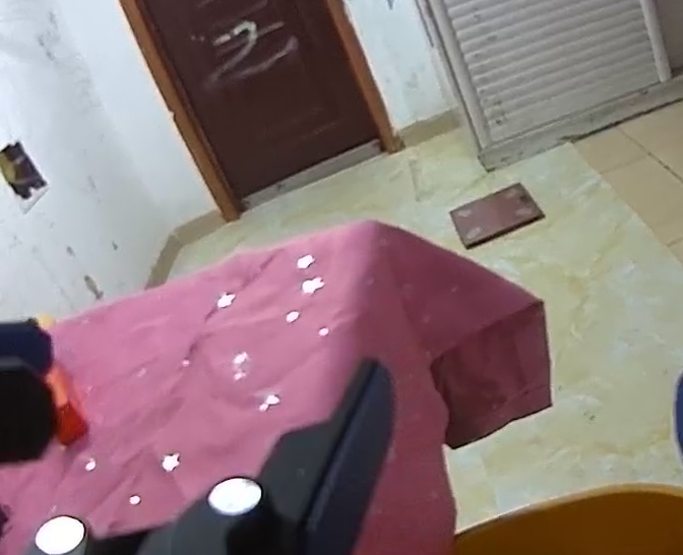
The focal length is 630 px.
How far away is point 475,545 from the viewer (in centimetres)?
32.4

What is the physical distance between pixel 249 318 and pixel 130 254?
91.70 inches

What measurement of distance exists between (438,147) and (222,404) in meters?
2.364

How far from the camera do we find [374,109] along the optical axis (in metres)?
2.677

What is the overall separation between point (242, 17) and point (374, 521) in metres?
2.628

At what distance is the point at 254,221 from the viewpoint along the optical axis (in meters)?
2.799

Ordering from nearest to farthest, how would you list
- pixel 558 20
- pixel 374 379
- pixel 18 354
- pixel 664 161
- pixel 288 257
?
pixel 374 379 → pixel 18 354 → pixel 288 257 → pixel 664 161 → pixel 558 20

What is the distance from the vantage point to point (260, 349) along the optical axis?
35.9cm

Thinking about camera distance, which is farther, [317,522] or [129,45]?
[129,45]

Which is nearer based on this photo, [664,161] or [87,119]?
[664,161]

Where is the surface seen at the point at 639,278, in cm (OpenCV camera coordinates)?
(70.0, 0.7, 136.0)

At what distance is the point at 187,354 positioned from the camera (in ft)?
1.286

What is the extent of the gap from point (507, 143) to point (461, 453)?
1.288 m

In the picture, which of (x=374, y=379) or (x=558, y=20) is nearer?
(x=374, y=379)

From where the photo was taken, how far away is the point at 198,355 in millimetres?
385

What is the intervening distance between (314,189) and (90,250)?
1031 millimetres

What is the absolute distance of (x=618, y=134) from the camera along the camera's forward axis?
6.497 ft

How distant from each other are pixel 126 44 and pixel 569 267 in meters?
2.115

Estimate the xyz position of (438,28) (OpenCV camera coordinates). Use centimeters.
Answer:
(29.0, -81.2, 192.5)

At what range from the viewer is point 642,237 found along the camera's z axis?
4.851 feet

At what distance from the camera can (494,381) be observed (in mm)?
521

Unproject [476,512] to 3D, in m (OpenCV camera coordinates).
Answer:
(0.227, 0.439, 1.087)

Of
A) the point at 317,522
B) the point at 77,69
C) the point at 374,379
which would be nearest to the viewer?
the point at 317,522
